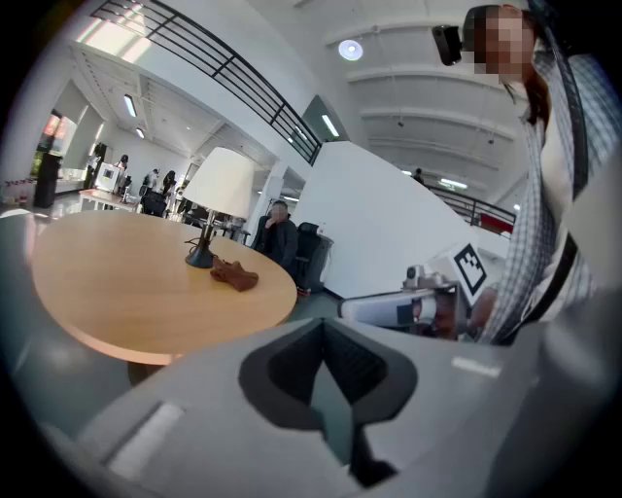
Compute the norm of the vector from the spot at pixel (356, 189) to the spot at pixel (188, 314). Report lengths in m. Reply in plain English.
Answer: The estimated distance from the spot at pixel (188, 314) to the spot at pixel (356, 189) is 3.006 m.
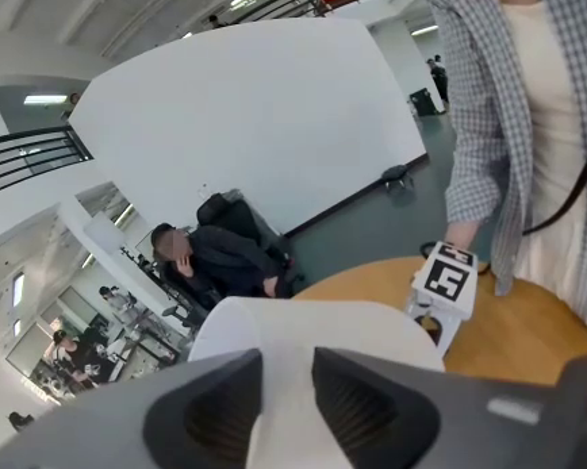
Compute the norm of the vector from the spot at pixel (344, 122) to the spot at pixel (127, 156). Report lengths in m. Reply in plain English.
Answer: The estimated distance from the spot at pixel (127, 156) to the spot at pixel (344, 122) is 2.687 m.
